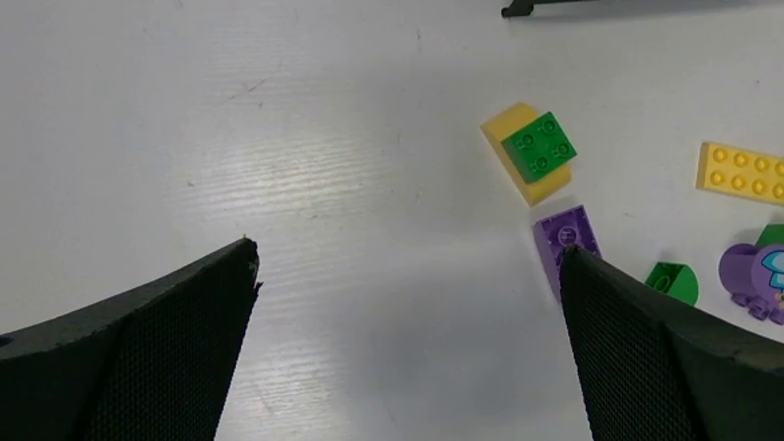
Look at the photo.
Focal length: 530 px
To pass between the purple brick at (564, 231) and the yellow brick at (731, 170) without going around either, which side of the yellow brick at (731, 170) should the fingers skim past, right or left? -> Left
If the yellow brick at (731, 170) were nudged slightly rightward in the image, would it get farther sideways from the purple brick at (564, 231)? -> Yes
